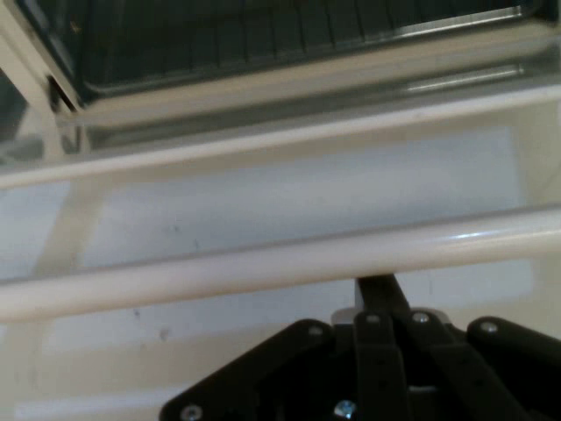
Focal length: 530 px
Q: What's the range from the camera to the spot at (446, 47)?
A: I'd estimate 43.7 cm.
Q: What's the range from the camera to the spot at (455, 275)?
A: I'd estimate 35.3 cm.
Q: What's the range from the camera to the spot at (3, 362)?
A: I'd estimate 37.6 cm.
